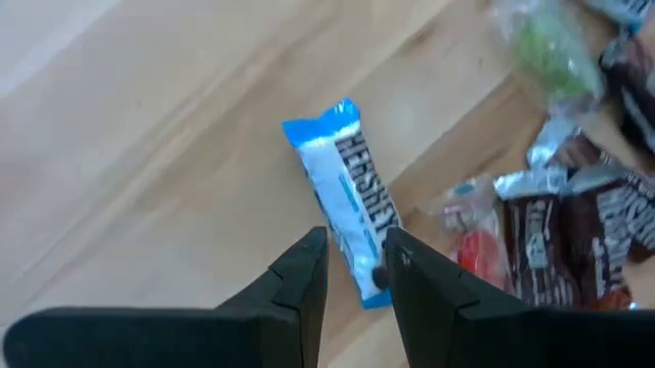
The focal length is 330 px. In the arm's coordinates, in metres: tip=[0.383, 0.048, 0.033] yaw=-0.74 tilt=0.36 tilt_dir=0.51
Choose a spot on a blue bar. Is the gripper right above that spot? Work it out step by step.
Blue bar: pixel (351, 189)
Going straight down, the gripper lands at: (346, 232)
Gap right in the image ≈ 0.002 m
Gap up in the image ≈ 0.018 m
Image right, in the arm's axes = (cos(yaw), sin(yaw)) = (cos(-0.74), sin(-0.74)) = (0.738, -0.674)
Image up, in the arm's axes = (-sin(yaw), cos(yaw)) = (0.674, 0.738)
Move = gap right × image right + gap up × image up = 0.002 × (0.738, -0.674) + 0.018 × (0.674, 0.738) = (0.014, 0.012) m
Target = tip + move = (0.383, 0.048) + (0.014, 0.012) = (0.397, 0.060) m
Distance to move = √(0.014² + 0.012²) = 0.018 m
Lined up (within 0.02 m)? 0.018 < 0.02, so yes
